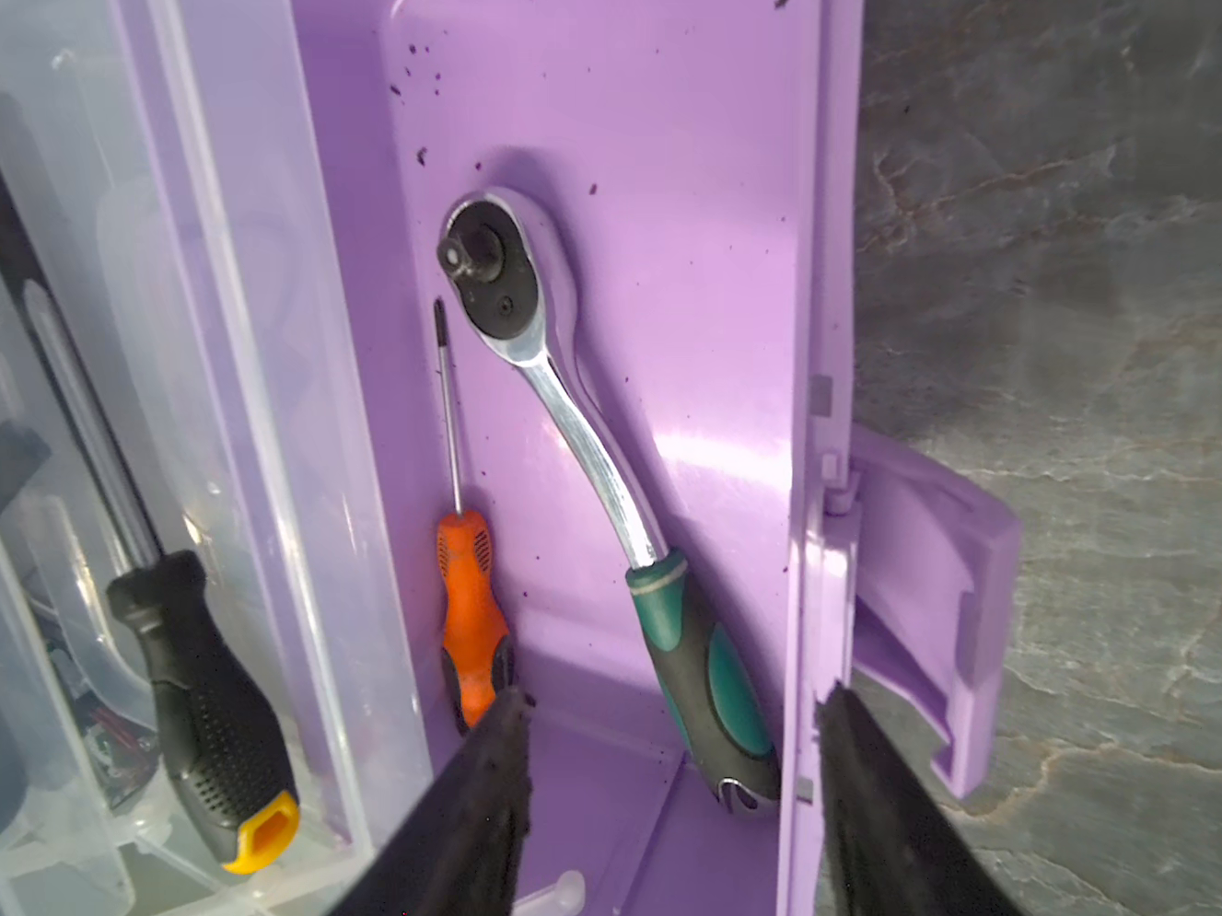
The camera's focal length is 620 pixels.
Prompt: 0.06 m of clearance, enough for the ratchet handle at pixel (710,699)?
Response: Yes.

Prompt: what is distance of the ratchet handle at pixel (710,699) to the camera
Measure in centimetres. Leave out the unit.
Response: 18

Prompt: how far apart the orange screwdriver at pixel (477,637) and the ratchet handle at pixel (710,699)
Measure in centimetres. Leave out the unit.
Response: 8

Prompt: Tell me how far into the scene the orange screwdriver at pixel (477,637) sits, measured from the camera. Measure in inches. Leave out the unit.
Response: 8

